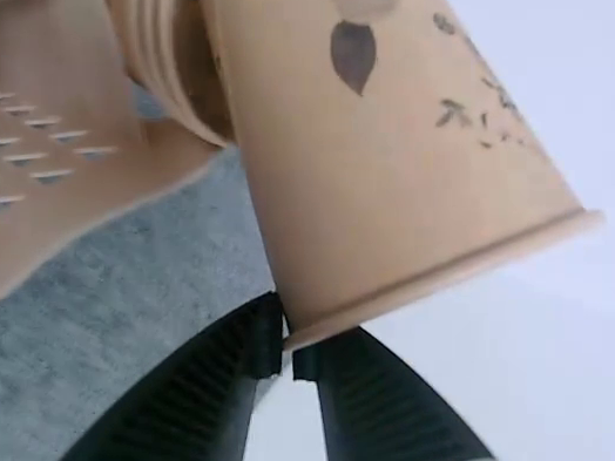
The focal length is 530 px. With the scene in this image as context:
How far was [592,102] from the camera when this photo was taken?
370 mm

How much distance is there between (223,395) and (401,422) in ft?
0.106

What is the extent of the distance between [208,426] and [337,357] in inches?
1.27

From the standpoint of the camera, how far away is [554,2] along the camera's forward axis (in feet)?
1.120

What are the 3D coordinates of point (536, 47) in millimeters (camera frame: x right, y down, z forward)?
(158, -126, 365)

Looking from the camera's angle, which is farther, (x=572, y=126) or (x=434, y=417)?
(x=572, y=126)

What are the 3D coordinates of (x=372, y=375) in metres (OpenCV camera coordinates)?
(0.013, 0.029, 0.105)

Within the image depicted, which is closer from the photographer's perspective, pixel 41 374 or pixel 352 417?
pixel 352 417

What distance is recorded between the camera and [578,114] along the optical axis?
0.380 metres

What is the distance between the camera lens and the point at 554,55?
36.2 cm

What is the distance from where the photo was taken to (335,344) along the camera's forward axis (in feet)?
0.384

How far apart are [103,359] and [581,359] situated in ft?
1.262

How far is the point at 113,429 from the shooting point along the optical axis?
86 mm

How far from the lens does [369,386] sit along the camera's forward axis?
0.335 feet

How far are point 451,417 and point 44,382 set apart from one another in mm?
317

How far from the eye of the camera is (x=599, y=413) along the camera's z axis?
0.455 meters

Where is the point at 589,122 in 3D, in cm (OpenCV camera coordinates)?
(20.2, -7.7, 38.0)

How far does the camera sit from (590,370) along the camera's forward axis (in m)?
0.456

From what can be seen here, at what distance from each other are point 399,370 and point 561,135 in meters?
0.352

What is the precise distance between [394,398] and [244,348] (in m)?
0.033

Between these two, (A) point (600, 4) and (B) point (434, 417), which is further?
(A) point (600, 4)
